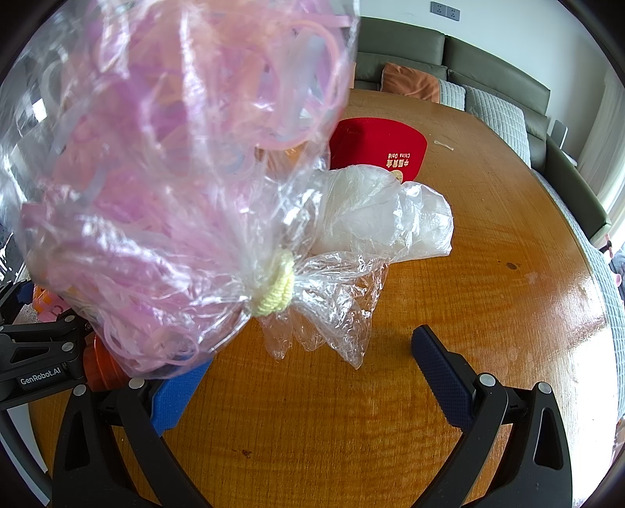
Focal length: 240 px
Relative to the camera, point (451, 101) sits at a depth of 72.9 cm.
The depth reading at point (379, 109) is 30.5 cm.
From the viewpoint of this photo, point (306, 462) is 7.6 cm away.
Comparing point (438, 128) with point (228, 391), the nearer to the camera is point (228, 391).
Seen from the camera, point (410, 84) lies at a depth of 73.6 cm.
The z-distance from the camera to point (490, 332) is 10.8 cm.
